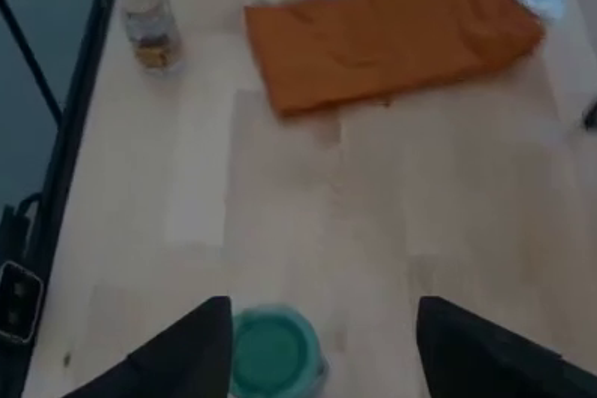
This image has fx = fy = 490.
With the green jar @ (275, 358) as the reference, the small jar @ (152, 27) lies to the left in the picture.
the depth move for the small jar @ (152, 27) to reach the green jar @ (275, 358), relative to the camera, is closer
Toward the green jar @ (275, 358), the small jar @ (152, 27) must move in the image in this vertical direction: down.
